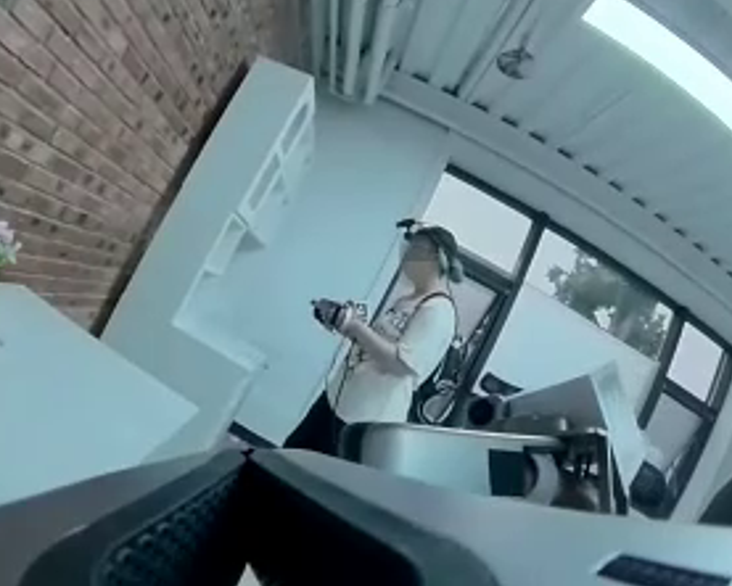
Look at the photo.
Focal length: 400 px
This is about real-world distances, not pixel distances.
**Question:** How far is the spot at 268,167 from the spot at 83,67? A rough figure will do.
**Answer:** ~0.87 meters.

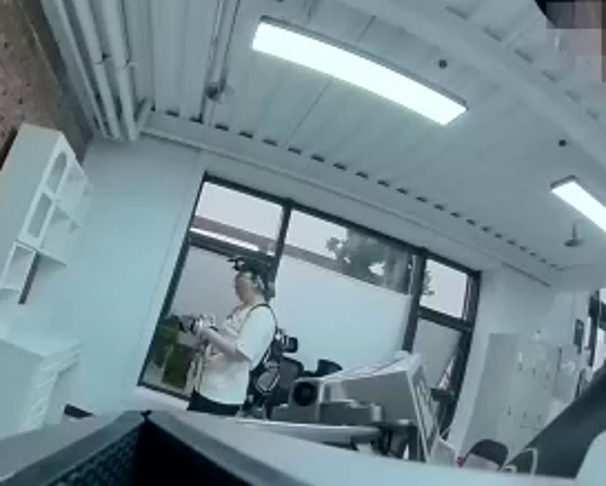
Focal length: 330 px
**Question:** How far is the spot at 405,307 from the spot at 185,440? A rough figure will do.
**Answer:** ~4.11 meters.

